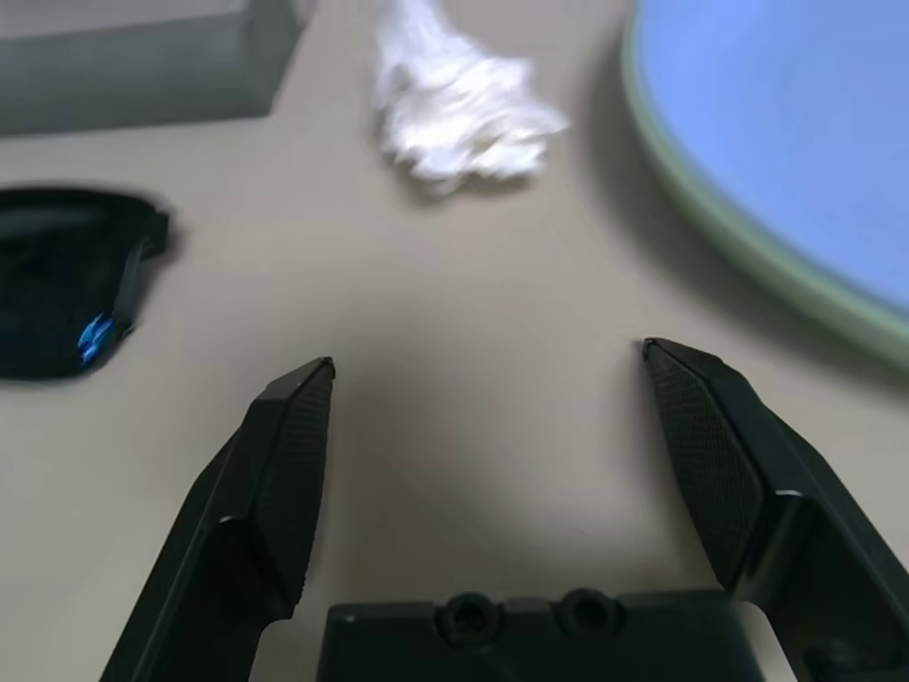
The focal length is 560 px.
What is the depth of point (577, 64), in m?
0.190
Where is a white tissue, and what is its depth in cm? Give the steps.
Pixel: (459, 105)
Edge pixels: (409, 162), (485, 51)
Span in pixels = sqrt((485 - 409)^2 + (162 - 51)^2) = 135 px
Physical span: about 3.7 cm
Distance from the camera = focal length * physical span / span in pixels = 560 * 3.7 / 135 = 15.3 cm
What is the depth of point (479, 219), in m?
0.159
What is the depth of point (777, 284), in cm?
11.6
